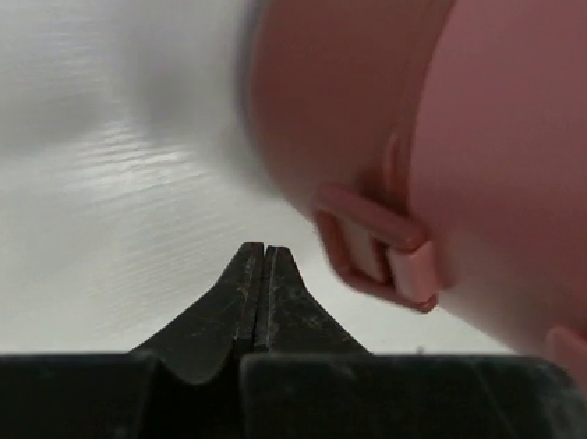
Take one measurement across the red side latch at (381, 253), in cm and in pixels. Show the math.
Real size ≈ 3.9 cm
Endpoints: (315, 220), (438, 282)
Size in the image = √((438 − 315)² + (282 − 220)²) = 138 px
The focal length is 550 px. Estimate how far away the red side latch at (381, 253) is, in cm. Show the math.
Depth = focal length × real size / size in the image = 550 × 3.9 / 138 = 15.5 cm
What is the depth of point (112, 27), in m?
0.18
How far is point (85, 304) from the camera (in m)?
0.21
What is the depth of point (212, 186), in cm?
22.1
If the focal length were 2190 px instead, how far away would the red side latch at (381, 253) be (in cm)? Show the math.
Depth = focal length × real size / size in the image = 2190 × 3.9 / 138 = 61.9 cm
